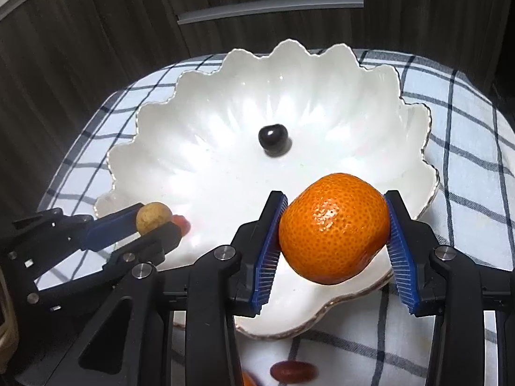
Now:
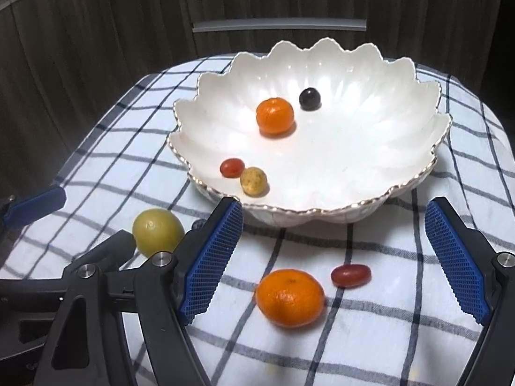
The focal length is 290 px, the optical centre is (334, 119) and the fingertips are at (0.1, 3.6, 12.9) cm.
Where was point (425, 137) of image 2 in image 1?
[410, 190]
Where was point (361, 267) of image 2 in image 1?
[303, 370]
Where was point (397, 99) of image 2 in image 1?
[375, 125]
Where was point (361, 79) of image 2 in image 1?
[332, 94]
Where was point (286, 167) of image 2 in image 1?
[225, 222]
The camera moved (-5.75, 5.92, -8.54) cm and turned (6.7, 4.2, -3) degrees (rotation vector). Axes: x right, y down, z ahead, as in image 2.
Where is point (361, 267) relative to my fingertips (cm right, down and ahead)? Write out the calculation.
Match in image 1: (303, 370)
Lens distortion: too large to triangulate
Estimated depth ≈ 19.6 cm
Right of the camera ≈ 2.0 cm
Down from the camera ≈ 11.0 cm
From the fingertips = (right, down, depth) - fingertips = (2.0, 11.0, 19.6) - (0.1, 3.6, 12.9) = (1.9, 7.4, 6.7) cm
Between the fingers? no
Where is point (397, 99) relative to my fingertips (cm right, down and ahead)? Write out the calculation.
Match in image 1: (375, 125)
Lens distortion: small
Without the rotation = (375, 125) rotated by (-6.7, -4.2, 3) degrees = (353, 161)
Disparity in y = 161 - 99 = 62 px
Pixels from centre = 161 - 119 = 42 px
Depth = (focal length · move down - pixels from centre · move ahead) / disparity = (290 · 5.92 - 42 · (-8.54)) / 62 = (1716.8 - (-358.68)) / 62 = 2075.48 / 62 = 33.5 cm
Right of the camera = (x - centre x) · depth / focal length = (397 - 334) · 33.5 / 290 = 7.3 cm
Down from the camera = (y - centre y) · depth / focal length = (99 - 119) · 33.5 / 290 = -2.3 cm
From the fingertips = (right, down, depth) - fingertips = (7.3, -2.3, 33.5) - (0.1, 3.6, 12.9) = (7.2, -5.9, 20.6) cm
Between the fingers? no
